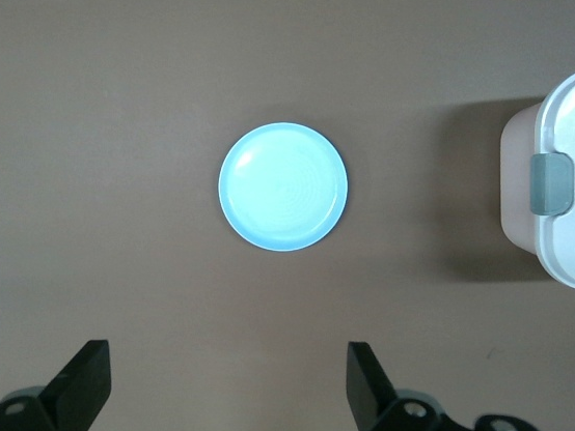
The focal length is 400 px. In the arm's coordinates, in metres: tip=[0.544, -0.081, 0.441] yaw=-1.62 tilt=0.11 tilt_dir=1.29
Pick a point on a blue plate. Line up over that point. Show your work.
Blue plate: pixel (283, 176)
Spot straight below the gripper: (277, 235)
Error right in the picture ≈ 0.011 m
Error up in the picture ≈ 0.087 m
Picture right, in the arm's axes = (cos(yaw), sin(yaw)) = (cos(-1.62), sin(-1.62)) = (-0.049, -0.999)
Picture up, in the arm's axes = (-sin(yaw), cos(yaw)) = (0.999, -0.049)
Move = error right × picture right + error up × picture up = 0.011 × (-0.049, -0.999) + 0.087 × (0.999, -0.049) = (0.086, -0.015) m
Target = tip + move = (0.544, -0.081) + (0.086, -0.015) = (0.630, -0.096) m
Distance to move = √(0.086² + (-0.015)²) = 0.087 m
Lined up already (within 0.02 m)? 0.087 ≥ 0.02, so no
